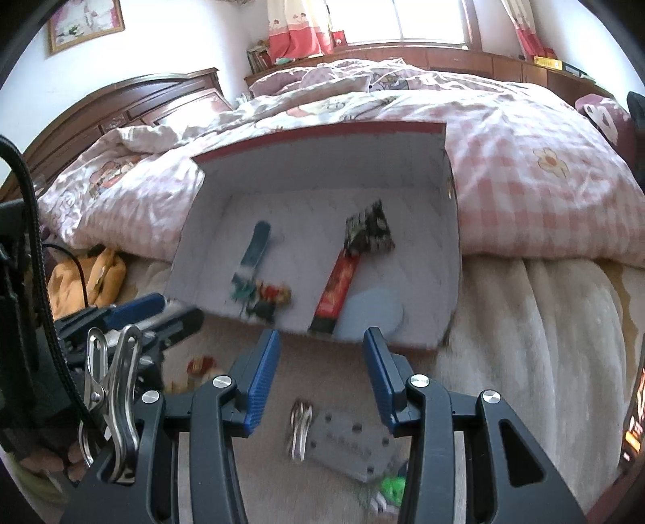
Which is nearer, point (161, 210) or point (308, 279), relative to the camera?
point (308, 279)

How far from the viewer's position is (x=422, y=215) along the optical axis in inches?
8.92

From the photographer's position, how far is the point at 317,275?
0.238 meters

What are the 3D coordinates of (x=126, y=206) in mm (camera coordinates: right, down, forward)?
(-396, -129, 371)

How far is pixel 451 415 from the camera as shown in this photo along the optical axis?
0.058 meters

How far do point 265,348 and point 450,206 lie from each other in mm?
177

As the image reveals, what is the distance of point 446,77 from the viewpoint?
0.675m

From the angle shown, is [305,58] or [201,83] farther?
[305,58]

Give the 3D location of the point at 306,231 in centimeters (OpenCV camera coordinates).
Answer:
(-1.7, -4.2, 26.1)

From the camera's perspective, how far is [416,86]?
0.662 metres

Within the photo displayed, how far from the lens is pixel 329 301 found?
0.201m

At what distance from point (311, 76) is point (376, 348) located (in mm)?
1048

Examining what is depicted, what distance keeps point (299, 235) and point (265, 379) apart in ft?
0.630

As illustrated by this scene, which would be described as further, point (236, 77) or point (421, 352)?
point (236, 77)

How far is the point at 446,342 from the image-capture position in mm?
138

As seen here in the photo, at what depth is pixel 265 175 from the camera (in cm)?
27.2

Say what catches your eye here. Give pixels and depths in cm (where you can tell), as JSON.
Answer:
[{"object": "metal clip", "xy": [300, 427], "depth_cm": 15.2}, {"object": "grey plate", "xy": [355, 443], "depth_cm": 14.1}, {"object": "window", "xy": [403, 20]}, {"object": "wooden headboard", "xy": [153, 100], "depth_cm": 96.8}]

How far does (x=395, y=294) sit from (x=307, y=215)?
12.9 centimetres
